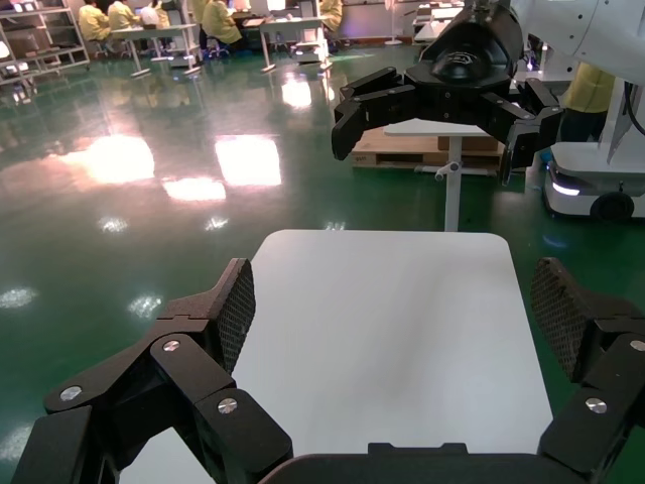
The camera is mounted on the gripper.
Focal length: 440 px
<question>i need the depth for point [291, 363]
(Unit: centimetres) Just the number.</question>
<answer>69.3</answer>
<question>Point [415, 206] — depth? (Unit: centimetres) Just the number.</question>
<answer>253.8</answer>
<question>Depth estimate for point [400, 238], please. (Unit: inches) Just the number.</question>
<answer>38.3</answer>
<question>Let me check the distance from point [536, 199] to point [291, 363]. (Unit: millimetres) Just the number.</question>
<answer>2045</answer>
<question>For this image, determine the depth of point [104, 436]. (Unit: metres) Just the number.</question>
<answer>0.096</answer>
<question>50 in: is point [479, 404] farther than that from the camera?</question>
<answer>no</answer>
